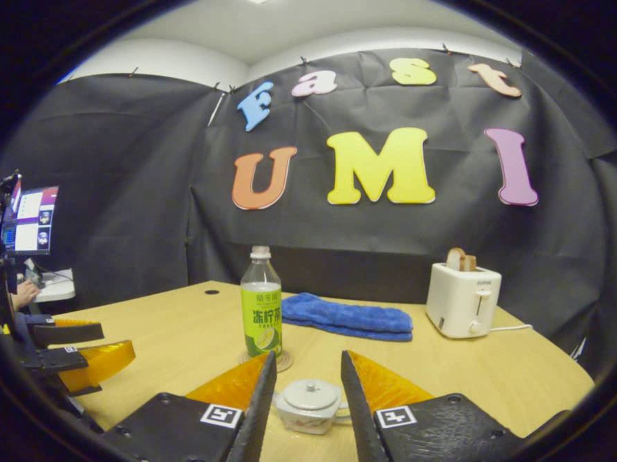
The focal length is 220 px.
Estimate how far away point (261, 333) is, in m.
0.304
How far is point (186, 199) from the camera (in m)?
1.044
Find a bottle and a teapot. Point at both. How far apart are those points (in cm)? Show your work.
Bottle: pixel (262, 306), depth ~ 30.0 cm
Teapot: pixel (310, 403), depth ~ 16.5 cm
Offset in the image plane ~ 10.3 cm
Depth offset = 30.0 - 16.5 = 13.5 cm
Straight-line distance = sqrt(offset in the image plane**2 + depth offset**2) = sqrt(10.3**2 + 13.5**2) = 17.0 cm
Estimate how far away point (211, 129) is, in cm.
106.1
